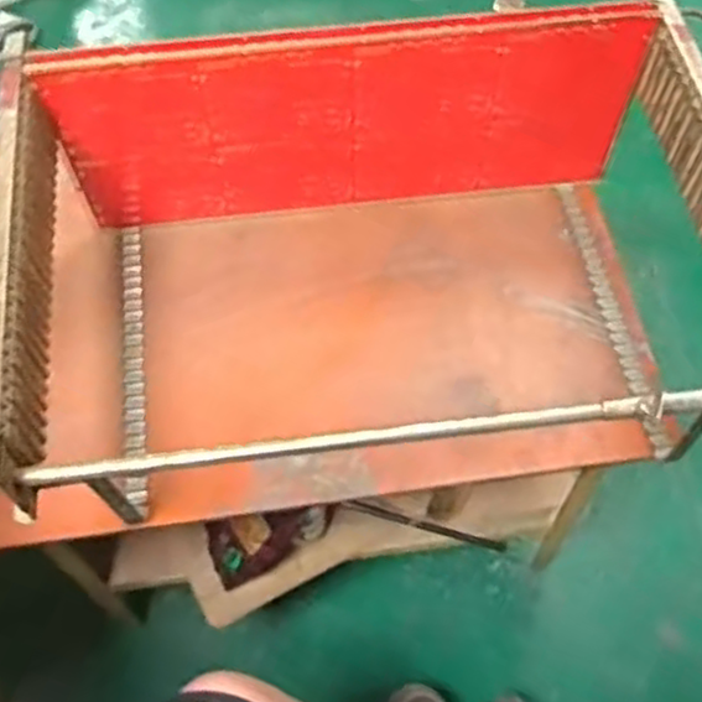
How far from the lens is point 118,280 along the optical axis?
89.3 centimetres

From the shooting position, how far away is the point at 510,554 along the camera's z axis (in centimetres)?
125.3

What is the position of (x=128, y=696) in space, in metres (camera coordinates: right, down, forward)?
(-0.301, 0.467, 1.169)

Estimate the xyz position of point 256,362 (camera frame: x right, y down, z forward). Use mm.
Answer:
(-92, 11, 839)

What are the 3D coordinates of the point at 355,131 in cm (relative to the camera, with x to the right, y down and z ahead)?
(0.5, -20.9, 81.6)

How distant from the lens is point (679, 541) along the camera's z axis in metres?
1.274

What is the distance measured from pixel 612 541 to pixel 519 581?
15.5 centimetres

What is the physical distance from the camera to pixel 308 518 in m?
1.001

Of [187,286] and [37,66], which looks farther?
[187,286]

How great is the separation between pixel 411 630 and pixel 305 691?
0.554ft

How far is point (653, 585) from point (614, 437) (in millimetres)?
548

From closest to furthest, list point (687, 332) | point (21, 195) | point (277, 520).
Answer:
point (21, 195), point (277, 520), point (687, 332)

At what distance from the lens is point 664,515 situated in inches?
51.40

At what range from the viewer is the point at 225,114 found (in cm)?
78.0

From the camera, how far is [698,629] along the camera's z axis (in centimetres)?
117.6

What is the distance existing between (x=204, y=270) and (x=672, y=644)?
0.813 metres

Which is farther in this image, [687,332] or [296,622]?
[687,332]

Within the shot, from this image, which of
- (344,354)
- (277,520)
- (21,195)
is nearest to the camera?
(21,195)

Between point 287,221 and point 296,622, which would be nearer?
point 287,221

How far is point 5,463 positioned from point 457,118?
51.1 cm

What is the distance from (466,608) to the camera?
1222mm

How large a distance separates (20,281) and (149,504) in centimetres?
22.9

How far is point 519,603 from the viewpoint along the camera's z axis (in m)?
1.216
